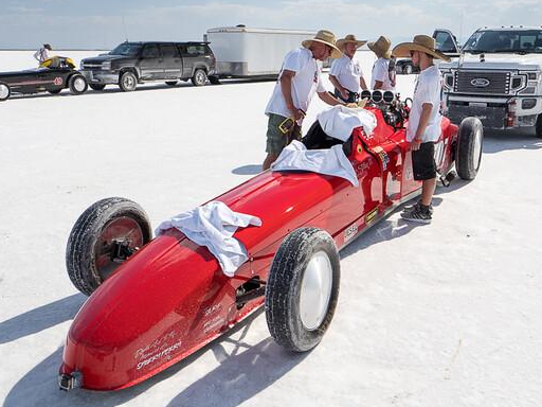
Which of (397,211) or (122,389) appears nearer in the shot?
(122,389)

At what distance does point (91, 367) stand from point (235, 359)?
0.86 m

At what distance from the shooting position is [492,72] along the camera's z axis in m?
9.36

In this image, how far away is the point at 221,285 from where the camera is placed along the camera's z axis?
3224 millimetres

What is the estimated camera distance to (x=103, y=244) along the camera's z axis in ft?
12.4

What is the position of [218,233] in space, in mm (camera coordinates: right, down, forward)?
(-321, 186, 3274)

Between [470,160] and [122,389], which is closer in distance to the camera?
[122,389]

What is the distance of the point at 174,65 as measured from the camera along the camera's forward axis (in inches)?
854

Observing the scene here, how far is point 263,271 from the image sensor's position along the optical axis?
3.51m

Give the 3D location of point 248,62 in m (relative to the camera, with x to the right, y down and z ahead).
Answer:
(-1.03, -6.56, 24.08)

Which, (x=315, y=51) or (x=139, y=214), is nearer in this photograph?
(x=139, y=214)

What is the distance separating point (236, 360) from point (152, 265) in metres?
0.79

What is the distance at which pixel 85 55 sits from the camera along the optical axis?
57.3 metres

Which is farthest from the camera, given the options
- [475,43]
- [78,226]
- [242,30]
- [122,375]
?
[242,30]

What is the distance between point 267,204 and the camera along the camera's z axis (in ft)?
12.2

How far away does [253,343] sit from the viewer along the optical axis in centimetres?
348

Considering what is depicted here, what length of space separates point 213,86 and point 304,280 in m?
21.4

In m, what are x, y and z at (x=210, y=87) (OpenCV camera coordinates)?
(-2.63, -5.07, 22.86)

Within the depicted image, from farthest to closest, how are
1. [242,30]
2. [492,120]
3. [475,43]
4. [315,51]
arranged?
[242,30] → [475,43] → [492,120] → [315,51]

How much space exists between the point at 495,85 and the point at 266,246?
7.62 m

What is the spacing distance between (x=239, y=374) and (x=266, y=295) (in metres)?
0.56

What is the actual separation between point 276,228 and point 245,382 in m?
1.02

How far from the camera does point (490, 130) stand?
1139cm
